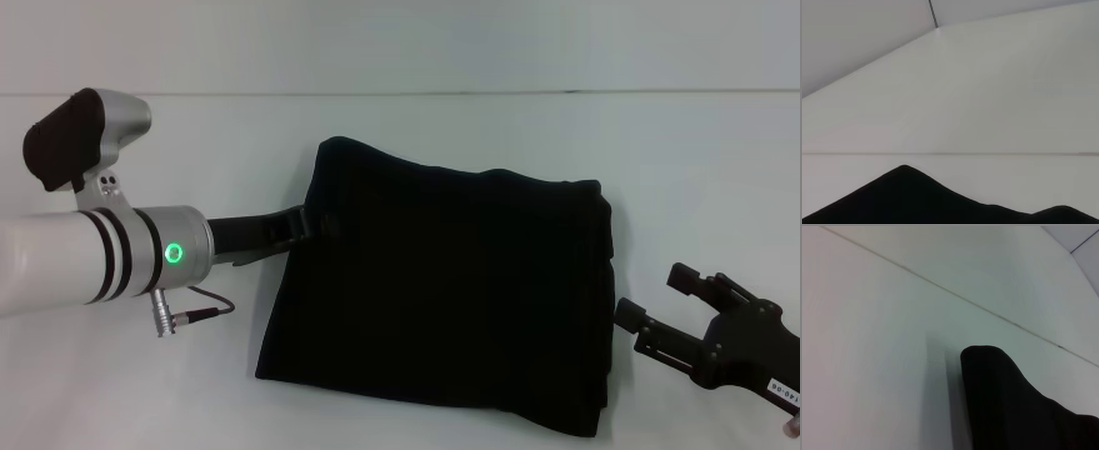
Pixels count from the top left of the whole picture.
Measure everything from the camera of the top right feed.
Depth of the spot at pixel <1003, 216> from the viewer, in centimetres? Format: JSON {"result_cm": 44.2}
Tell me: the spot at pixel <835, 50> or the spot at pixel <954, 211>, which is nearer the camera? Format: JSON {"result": "spot at pixel <954, 211>"}
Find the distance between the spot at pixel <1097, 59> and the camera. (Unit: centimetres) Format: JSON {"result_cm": 76.1}
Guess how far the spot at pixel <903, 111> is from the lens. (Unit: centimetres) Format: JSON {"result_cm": 77.4}
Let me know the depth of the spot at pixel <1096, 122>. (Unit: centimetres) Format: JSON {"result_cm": 56.8}
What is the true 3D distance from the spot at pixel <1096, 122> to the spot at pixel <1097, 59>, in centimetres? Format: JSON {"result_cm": 21.0}
